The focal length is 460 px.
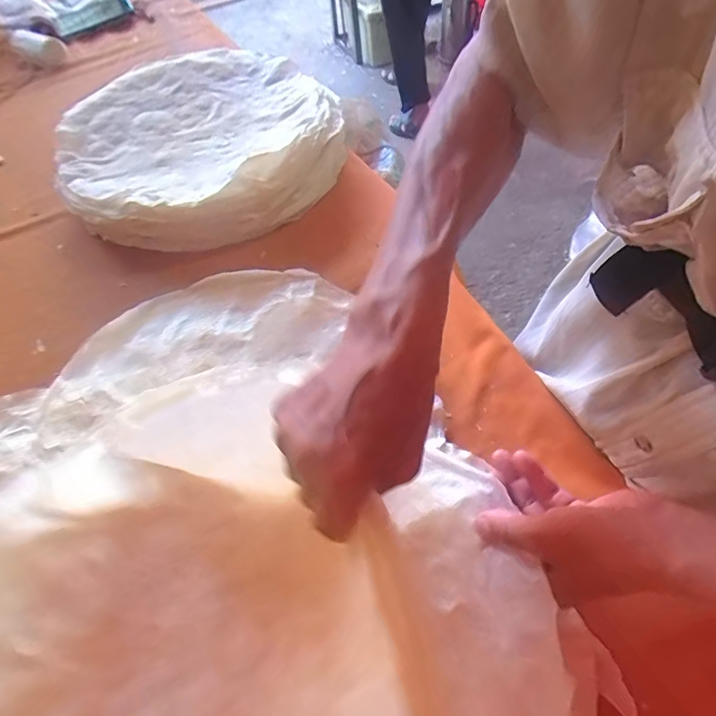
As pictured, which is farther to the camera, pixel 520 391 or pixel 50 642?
pixel 520 391

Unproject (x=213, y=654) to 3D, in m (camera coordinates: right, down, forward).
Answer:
(-0.098, 0.202, 0.314)

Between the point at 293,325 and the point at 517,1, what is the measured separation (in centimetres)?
32.0

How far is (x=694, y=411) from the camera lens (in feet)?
0.905

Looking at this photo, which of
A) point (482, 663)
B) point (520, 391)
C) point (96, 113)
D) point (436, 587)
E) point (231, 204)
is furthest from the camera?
point (96, 113)

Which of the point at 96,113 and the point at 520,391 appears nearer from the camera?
the point at 520,391

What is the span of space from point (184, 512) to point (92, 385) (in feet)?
0.583

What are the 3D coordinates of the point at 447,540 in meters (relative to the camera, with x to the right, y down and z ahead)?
(0.066, 0.134, 0.338)

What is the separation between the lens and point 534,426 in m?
0.419

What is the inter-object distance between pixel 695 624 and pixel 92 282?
676 mm

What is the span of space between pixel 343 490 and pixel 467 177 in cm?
20.3

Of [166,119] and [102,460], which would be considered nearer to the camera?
[102,460]

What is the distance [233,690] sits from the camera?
0.301 metres

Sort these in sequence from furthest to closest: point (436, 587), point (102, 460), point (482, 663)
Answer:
point (102, 460) → point (436, 587) → point (482, 663)

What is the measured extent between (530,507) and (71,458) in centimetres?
38.5

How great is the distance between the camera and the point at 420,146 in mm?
305

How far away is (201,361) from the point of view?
1.548ft

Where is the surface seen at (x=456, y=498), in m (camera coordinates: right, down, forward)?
(0.075, 0.106, 0.349)

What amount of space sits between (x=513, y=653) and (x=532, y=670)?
0.044 feet

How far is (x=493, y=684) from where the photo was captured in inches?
11.41

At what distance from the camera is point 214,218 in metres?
0.547

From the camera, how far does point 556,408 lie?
1.391 feet

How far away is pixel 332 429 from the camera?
243 mm
